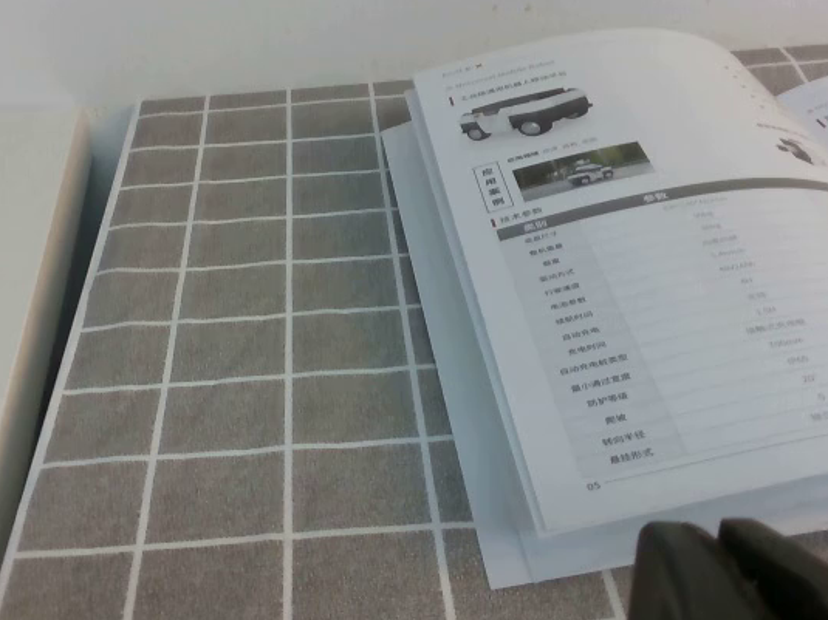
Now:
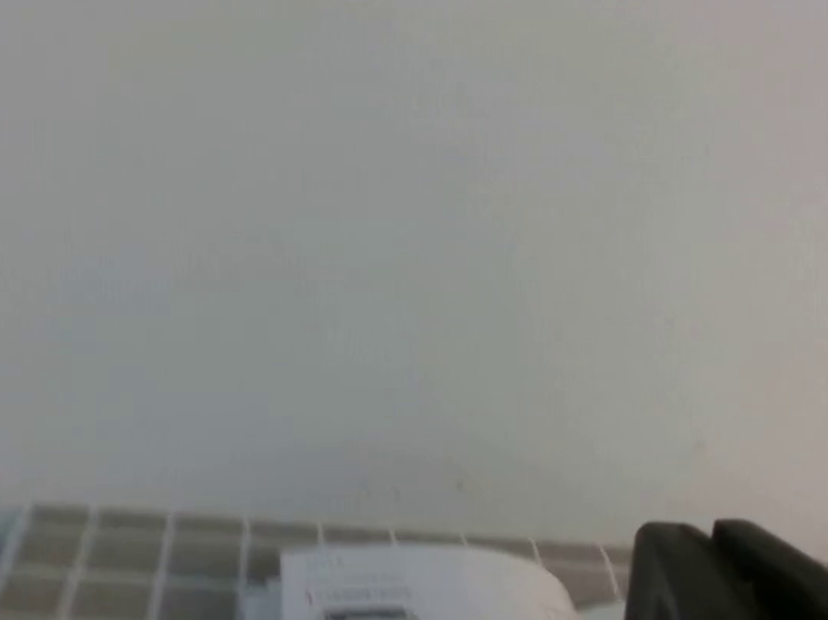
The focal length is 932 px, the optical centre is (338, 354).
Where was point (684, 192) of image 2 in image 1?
out of view
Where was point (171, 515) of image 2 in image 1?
[288, 91]
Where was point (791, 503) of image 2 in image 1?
out of view
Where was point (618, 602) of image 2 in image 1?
[806, 83]
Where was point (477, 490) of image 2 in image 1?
out of view
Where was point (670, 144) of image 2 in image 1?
out of view
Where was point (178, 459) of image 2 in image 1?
[286, 4]
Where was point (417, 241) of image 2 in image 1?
out of view
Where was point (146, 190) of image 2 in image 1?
out of view
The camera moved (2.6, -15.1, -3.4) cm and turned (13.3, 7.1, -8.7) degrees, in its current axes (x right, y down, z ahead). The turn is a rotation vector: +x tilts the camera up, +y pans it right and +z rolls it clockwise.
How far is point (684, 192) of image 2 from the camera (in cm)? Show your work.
Same point in image 1: out of view, so can't triangulate
Depth by eye ~ 52.7 cm
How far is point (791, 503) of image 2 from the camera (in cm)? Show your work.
Same point in image 1: out of view, so can't triangulate
Depth by eye ~ 63.7 cm
